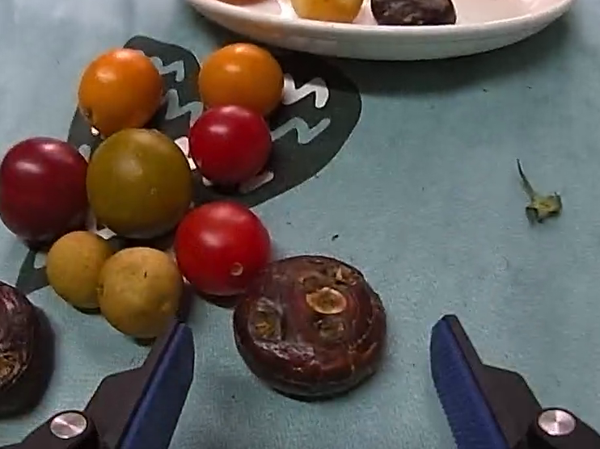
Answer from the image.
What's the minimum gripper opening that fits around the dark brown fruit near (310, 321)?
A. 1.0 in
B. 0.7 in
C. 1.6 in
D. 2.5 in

C

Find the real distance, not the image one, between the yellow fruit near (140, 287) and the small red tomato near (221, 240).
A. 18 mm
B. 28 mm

B

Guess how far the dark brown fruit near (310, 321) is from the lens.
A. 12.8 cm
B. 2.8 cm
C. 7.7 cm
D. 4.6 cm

A

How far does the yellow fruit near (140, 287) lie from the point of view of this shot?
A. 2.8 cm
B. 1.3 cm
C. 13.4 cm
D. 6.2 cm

C

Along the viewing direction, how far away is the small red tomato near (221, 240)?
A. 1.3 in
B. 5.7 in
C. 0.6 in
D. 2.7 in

B

